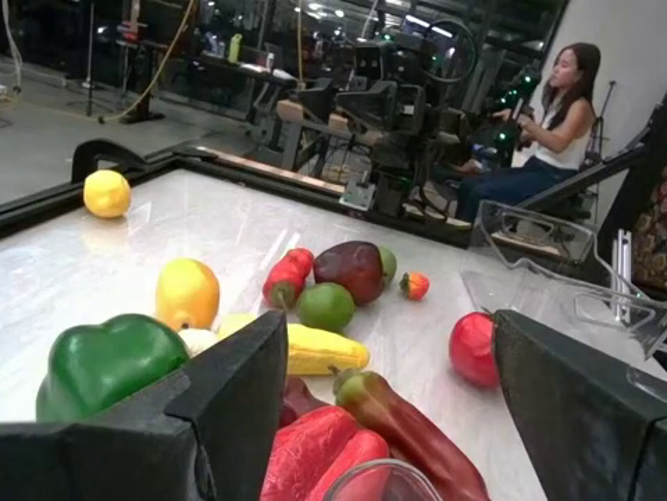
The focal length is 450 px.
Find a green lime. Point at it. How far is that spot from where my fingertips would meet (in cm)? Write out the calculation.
Where the fingertips would meet: pixel (390, 333), depth ~ 11.0 cm
Green lime: pixel (324, 306), depth ~ 40.3 cm
Forward = object depth - fingertip depth = 40.3 - 11.0 = 29.3 cm
Right of the fingertips ~ -3.2 cm
Down from the fingertips ~ 2.7 cm
Distance = sqrt(forward**2 + right**2 + down**2) = sqrt(29.3**2 + (-3.2)**2 + 2.7**2) = 29.6 cm
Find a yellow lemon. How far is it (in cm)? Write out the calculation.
Position in the image: (109, 189)
Edge pixels: (106, 170), (106, 217)
Apparent size = 217 - 170 = 47 px
Physical size ~ 5.5 cm
Distance from the camera = focal length * physical size / apparent size = 450 * 5.5 / 47 = 52.7 cm
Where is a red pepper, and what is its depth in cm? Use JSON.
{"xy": [389, 416], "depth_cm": 27.7}
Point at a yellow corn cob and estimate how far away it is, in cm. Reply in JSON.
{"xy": [321, 348], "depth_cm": 35.2}
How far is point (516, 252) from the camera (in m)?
0.77
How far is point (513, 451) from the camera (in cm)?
34.2
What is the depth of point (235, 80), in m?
4.76
